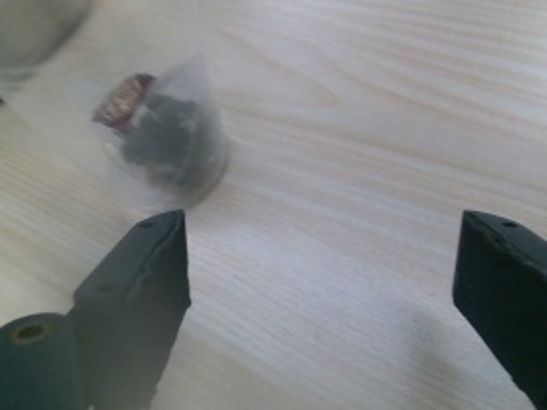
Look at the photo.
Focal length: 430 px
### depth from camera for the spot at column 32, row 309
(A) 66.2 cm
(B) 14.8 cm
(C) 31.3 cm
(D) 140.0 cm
B

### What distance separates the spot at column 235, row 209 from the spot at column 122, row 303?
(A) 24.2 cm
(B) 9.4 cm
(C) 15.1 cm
B

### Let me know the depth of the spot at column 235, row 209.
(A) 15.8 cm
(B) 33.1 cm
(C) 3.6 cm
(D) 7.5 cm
A

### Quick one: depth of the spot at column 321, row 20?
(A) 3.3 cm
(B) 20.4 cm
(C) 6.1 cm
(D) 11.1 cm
B

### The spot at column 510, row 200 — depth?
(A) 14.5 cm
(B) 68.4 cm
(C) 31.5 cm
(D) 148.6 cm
A

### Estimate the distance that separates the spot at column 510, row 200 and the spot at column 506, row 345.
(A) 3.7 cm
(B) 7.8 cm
B

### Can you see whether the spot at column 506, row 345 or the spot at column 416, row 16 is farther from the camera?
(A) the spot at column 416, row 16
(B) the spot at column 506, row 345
A

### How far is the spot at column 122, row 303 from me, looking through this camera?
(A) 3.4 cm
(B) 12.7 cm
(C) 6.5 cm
C

